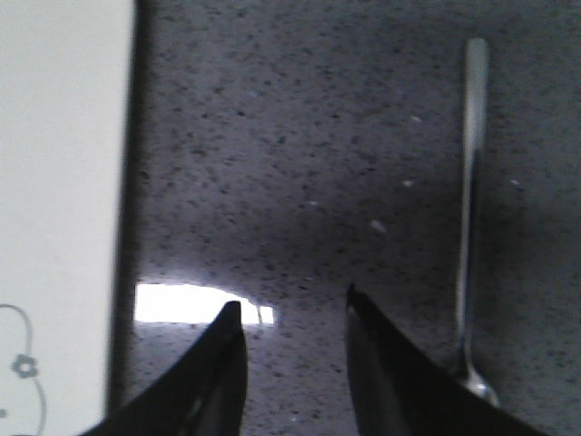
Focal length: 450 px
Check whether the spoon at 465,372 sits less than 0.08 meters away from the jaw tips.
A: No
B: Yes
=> A: No
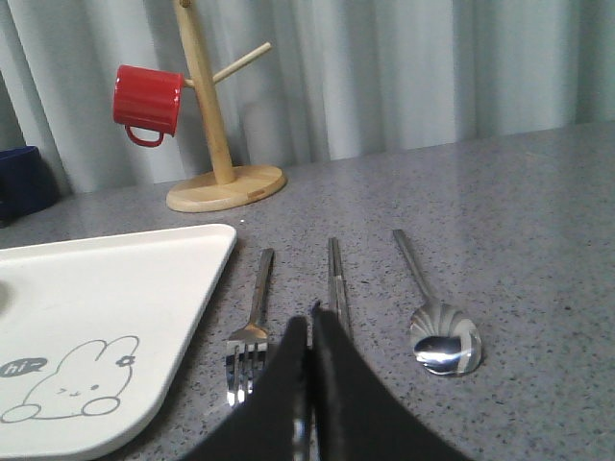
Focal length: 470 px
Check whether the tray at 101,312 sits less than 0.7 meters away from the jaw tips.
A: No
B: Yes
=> B: Yes
